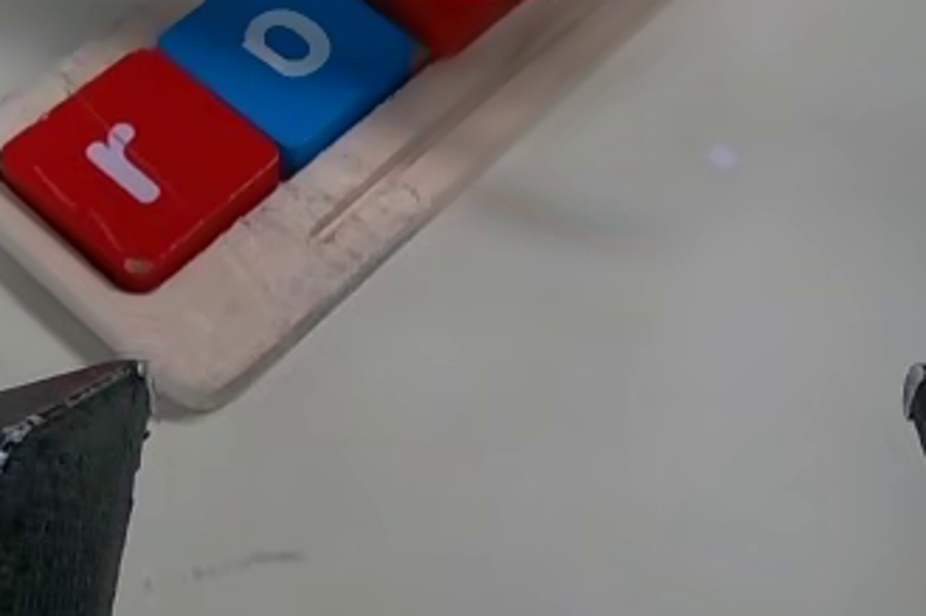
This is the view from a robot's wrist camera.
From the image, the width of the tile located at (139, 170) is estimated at 1.3 in.
